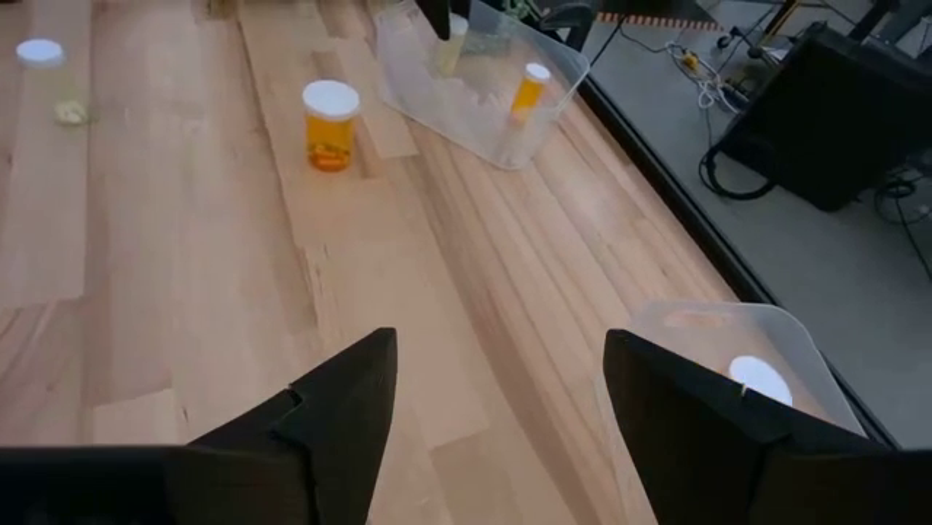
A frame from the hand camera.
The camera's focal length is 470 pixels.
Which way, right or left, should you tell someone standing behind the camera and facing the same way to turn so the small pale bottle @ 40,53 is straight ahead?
left
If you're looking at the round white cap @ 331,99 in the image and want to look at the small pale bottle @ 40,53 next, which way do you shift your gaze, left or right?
left
